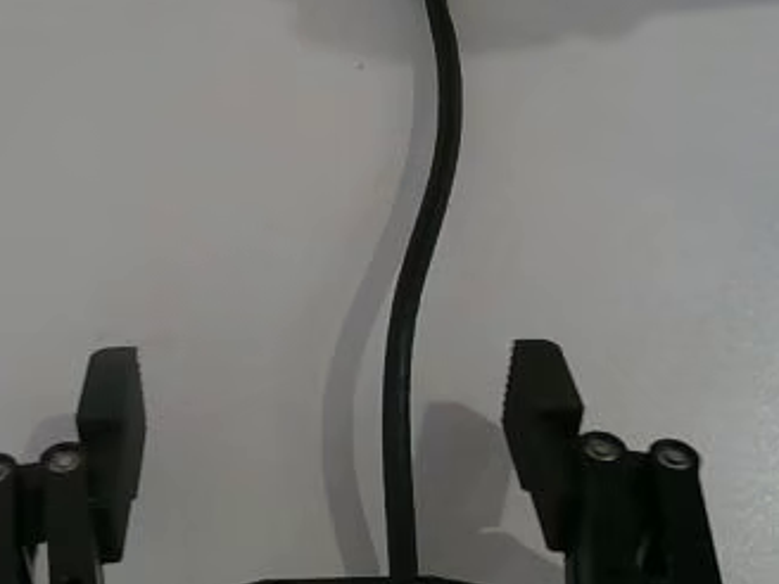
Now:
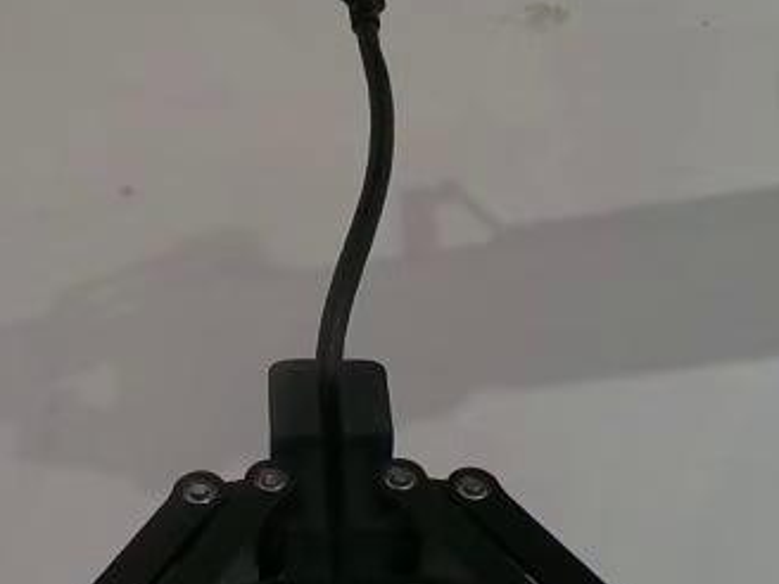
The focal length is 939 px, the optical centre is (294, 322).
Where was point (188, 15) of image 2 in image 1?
out of view
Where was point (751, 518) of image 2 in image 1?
[768, 298]
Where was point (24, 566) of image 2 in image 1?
out of view
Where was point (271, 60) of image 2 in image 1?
out of view
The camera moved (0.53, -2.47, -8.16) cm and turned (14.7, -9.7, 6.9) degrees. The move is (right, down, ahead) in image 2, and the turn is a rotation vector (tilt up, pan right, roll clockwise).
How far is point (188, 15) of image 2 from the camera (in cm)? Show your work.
Match in image 1: out of view, so can't triangulate
Depth by eye ≈ 48.8 cm
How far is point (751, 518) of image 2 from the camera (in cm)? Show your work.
Match in image 1: (768, 298)
Lens distortion: small
With the camera's turn undone = (768, 298) rotated by (-14.7, 9.7, -6.9) degrees = (1009, 478)
Parallax in x = 1009 - 751 = 258 px
Pixels from centre = 1009 - 294 = 715 px
Depth = (focal length · move right - pixels from centre · move ahead) / parallax = (939 · 0.53 - 715 · (-8.16)) / 258 = (497.67 - (-5834.4)) / 258 = 6332.07 / 258 = 24.5 cm
